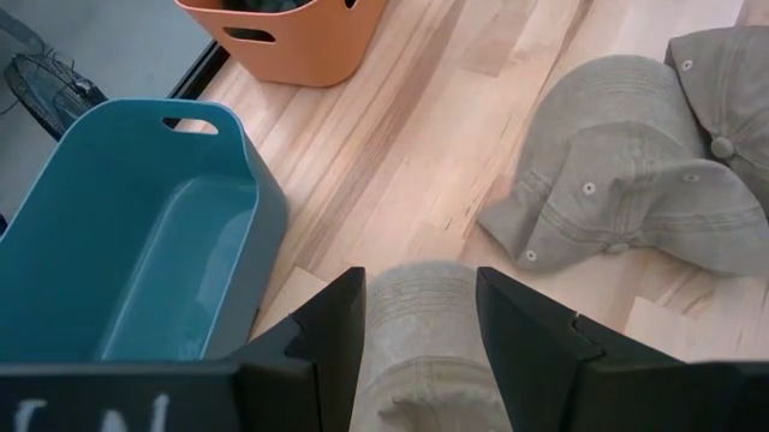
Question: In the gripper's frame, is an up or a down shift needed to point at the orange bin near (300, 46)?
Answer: up

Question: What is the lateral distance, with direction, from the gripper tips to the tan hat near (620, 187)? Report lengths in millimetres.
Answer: right: 150 mm

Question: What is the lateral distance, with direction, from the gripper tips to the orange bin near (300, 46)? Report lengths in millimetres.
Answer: left: 95 mm

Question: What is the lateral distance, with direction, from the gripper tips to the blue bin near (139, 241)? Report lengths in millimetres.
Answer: left: 273 mm

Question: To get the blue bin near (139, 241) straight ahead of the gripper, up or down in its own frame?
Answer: down

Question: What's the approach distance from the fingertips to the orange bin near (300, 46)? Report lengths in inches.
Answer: roughly 12.3 in

